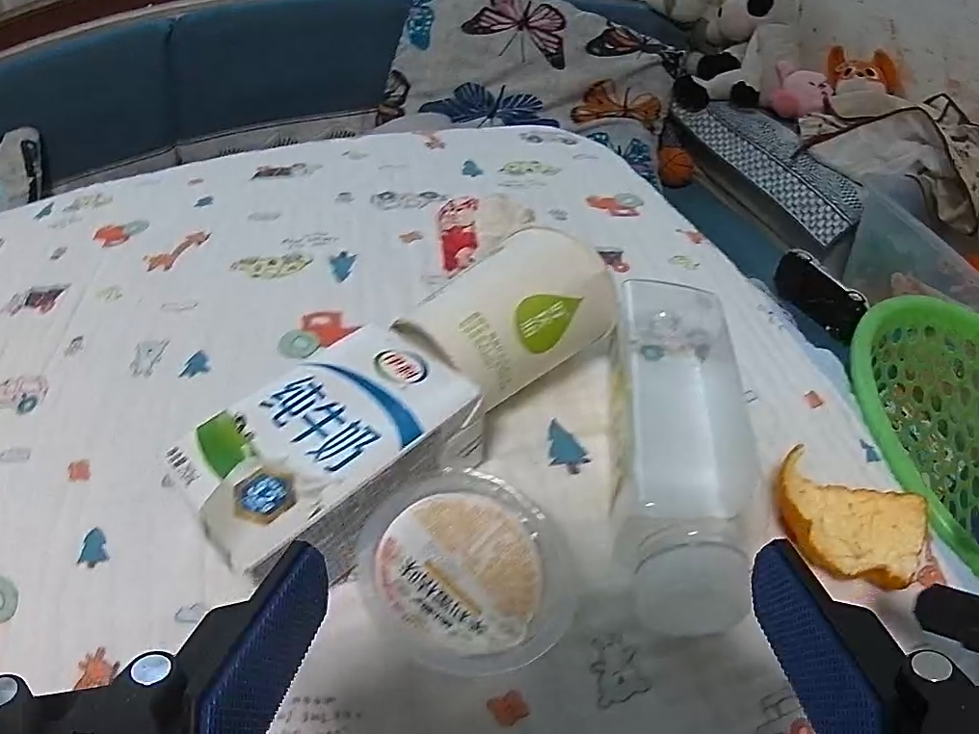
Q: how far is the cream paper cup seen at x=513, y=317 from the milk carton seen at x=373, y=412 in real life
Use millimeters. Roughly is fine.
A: approx. 68 mm
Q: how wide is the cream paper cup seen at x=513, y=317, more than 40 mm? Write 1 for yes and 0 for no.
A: 1
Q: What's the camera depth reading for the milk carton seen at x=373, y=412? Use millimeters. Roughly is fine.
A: approx. 202 mm
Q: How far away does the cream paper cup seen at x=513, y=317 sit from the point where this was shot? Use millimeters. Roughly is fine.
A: approx. 235 mm
